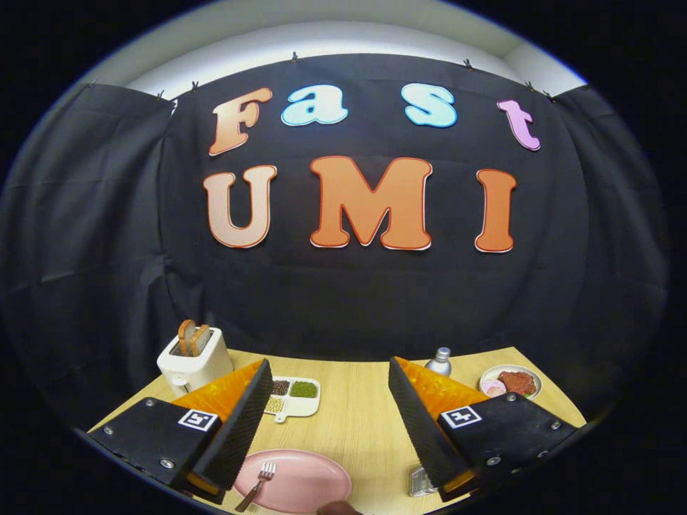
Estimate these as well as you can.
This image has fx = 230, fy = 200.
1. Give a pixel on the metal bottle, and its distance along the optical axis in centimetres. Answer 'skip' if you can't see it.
<439, 361>, 39 cm
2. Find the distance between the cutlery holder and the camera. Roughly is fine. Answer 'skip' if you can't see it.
skip
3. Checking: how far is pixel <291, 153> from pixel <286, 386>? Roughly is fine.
Approximately 77 cm.
